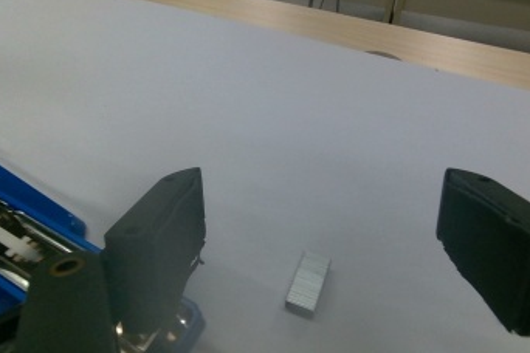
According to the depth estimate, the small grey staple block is 5.6 inches from the camera.
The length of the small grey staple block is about 1.0 inches.
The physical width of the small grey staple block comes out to 0.5 inches.
